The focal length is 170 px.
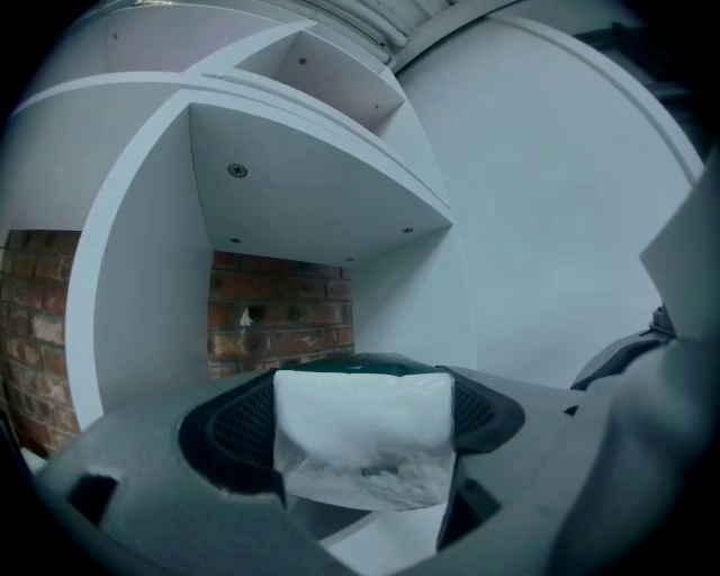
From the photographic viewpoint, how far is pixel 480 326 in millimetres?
179

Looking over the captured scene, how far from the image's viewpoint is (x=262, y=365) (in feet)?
0.973

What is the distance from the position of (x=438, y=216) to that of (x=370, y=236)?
0.088m

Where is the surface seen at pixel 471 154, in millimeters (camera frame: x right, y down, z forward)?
(159, -190, 179)

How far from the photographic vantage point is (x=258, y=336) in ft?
0.990

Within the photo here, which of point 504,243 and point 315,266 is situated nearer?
point 504,243

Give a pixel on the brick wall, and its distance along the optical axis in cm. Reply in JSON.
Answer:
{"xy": [282, 316], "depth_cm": 34.0}

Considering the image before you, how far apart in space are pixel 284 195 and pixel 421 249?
181 mm

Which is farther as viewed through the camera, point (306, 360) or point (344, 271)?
point (344, 271)

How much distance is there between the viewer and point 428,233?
0.213 meters

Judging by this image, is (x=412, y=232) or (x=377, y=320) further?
(x=377, y=320)

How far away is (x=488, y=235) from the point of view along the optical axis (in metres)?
0.174

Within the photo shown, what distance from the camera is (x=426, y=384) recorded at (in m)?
0.057

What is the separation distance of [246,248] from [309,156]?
18.2cm

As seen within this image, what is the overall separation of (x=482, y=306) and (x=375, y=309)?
0.168 metres

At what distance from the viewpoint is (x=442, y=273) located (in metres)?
0.200

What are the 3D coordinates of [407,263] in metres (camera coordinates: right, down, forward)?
(0.069, -0.035, 0.243)

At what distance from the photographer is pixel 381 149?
0.400 ft
